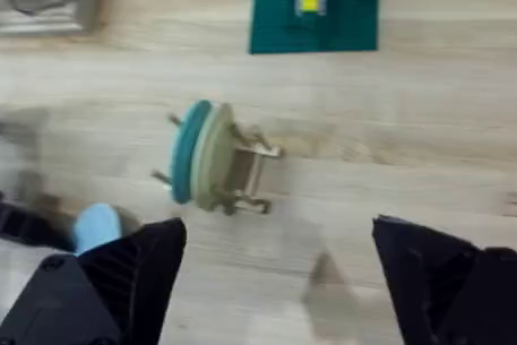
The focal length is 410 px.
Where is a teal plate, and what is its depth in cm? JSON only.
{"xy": [197, 114], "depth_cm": 40.7}
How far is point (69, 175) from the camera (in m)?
0.555
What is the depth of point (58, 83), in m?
0.592
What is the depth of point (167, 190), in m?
0.518
